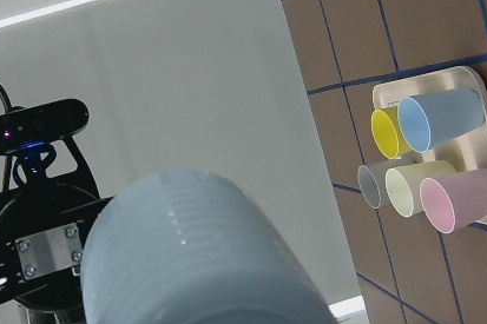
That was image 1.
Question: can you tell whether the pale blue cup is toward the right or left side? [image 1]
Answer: right

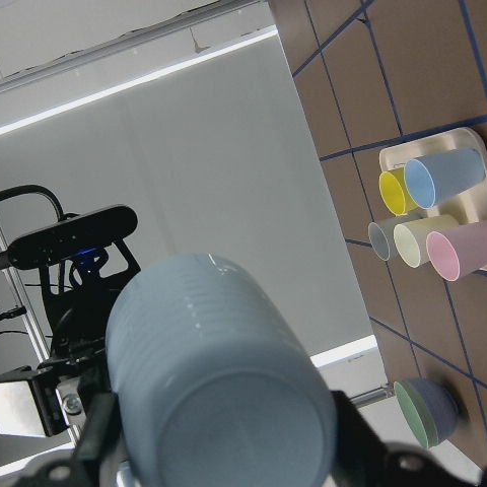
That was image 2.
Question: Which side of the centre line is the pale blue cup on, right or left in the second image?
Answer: right

